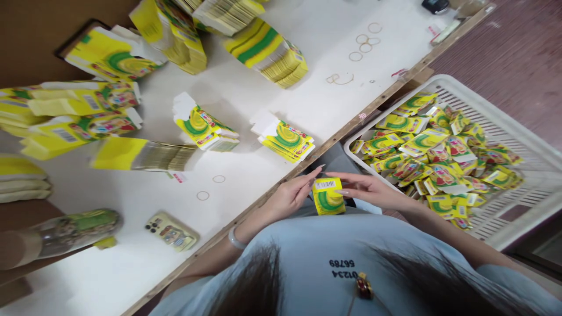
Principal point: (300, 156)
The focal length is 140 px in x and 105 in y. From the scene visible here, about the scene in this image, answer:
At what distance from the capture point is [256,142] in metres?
0.387

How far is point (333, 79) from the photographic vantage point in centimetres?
36.8

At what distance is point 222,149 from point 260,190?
17.2cm

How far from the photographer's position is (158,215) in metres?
0.400

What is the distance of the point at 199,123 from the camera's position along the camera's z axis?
1.032ft

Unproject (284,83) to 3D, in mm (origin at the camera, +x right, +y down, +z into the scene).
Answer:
(-39, -242, 347)

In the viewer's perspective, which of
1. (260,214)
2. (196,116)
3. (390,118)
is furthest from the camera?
(390,118)

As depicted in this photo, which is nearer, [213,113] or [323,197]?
[323,197]

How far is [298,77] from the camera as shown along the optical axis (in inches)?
14.00

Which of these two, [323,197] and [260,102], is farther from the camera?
[260,102]

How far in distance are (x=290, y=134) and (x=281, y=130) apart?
0.028 meters

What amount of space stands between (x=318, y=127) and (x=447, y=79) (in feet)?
1.329

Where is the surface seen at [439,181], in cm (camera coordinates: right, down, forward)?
(42.6, 10.1, 42.5)

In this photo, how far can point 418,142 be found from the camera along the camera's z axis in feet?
1.333

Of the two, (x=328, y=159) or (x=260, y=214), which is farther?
(x=328, y=159)

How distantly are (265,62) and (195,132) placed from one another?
0.263 metres

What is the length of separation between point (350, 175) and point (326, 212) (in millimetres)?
100

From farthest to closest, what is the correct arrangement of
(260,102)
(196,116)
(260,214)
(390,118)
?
(390,118), (260,102), (196,116), (260,214)

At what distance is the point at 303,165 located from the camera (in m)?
0.348

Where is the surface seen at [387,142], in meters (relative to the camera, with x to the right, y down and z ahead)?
(0.274, -0.059, 0.436)

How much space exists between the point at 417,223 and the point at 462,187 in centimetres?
32.7

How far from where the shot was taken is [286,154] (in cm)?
35.4

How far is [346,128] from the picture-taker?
1.127 feet
